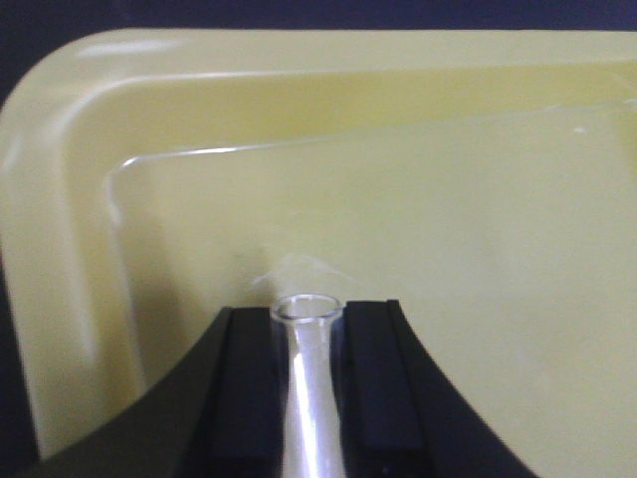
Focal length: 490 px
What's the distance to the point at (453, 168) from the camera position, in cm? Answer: 21.3 centimetres
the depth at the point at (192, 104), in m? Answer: 0.146 metres
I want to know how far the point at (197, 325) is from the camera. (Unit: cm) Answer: 15.7 centimetres
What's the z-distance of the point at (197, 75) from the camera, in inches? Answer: 5.4 inches
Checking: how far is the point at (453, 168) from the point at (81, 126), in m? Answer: 0.148 metres
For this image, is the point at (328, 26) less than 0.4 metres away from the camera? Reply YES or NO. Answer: YES
